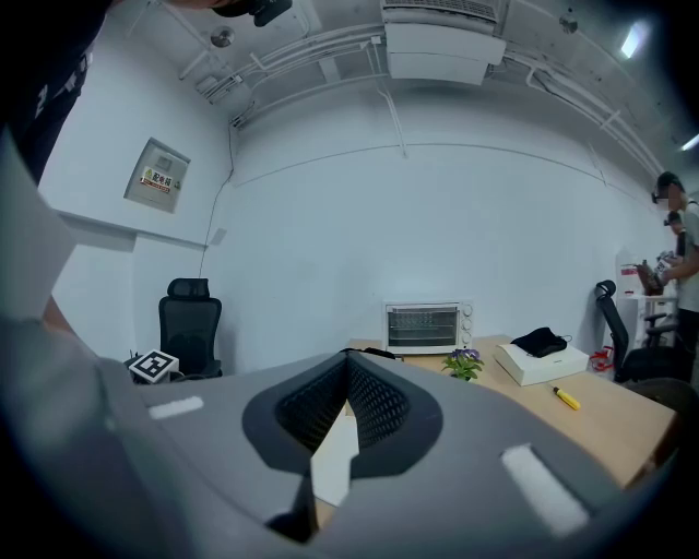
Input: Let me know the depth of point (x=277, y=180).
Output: 1.2 m
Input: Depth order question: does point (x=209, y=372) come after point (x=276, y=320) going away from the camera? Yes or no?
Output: No
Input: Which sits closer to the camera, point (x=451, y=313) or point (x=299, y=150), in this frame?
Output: Point (x=451, y=313)
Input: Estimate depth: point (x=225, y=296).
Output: 1.3 m
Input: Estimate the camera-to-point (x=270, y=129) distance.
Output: 1.3 m
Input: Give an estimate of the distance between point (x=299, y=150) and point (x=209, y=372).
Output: 1.7 m
